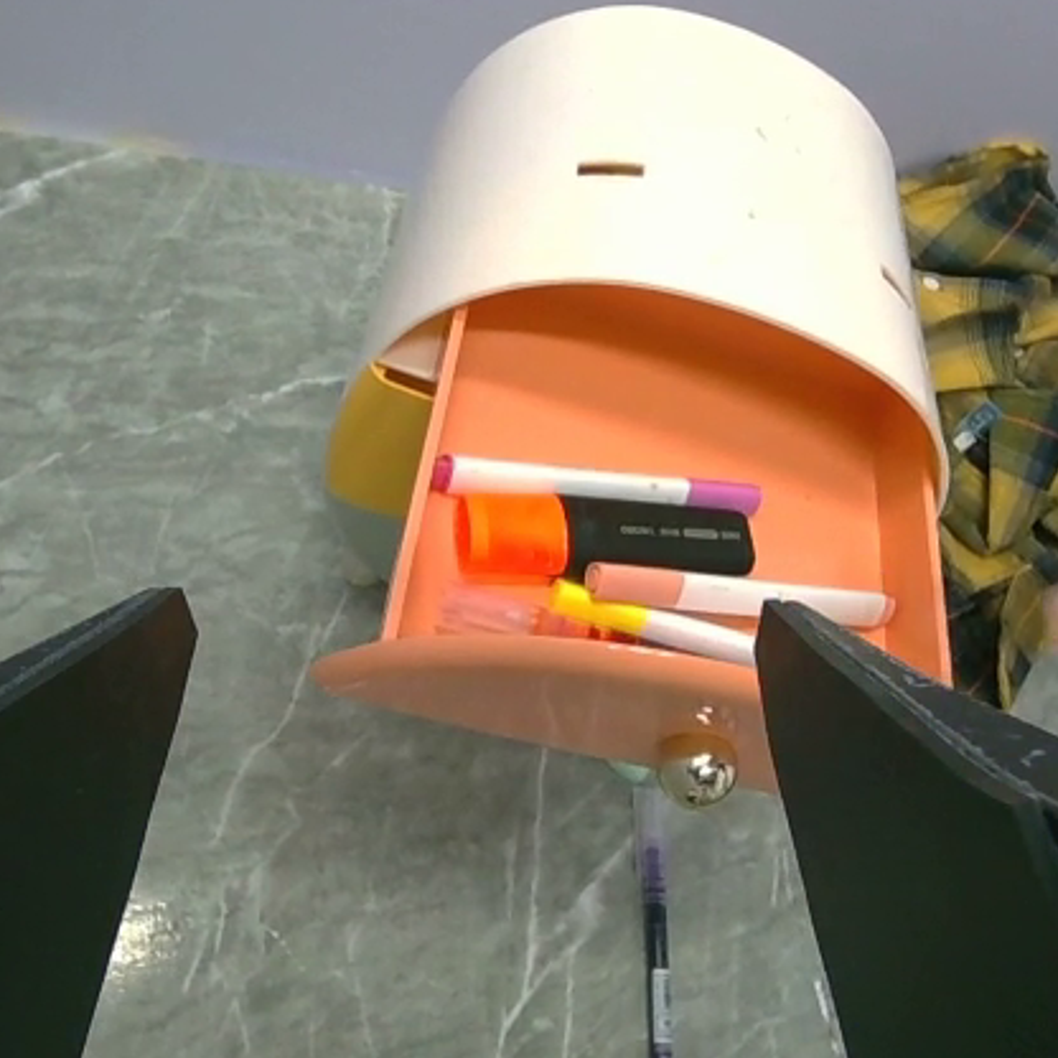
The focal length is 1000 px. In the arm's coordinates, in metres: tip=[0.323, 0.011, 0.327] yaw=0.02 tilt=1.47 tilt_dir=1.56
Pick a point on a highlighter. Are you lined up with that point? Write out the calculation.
Highlighter: at (532, 537)
Spot straight below the gripper: (233, 951)
Error right in the picture ≈ 0.056 m
Error up in the picture ≈ 0.096 m
Picture right, in the arm's axes = (cos(yaw), sin(yaw)) = (cos(0.02), sin(0.02)) = (1.000, 0.020)
Picture up, in the arm's axes = (-sin(yaw), cos(yaw)) = (-0.020, 1.000)
Move = error right * picture right + error up * picture up = 0.056 * (1.000, 0.020) + 0.096 * (-0.020, 1.000) = (0.054, 0.097) m
Target = tip + move = (0.323, 0.011) + (0.054, 0.097) = (0.377, 0.108) m
Length of the move = sqrt(0.054^2 + 0.097^2) = 0.111 m
Lined up (within 0.02 m)? 0.111 >= 0.02, so no
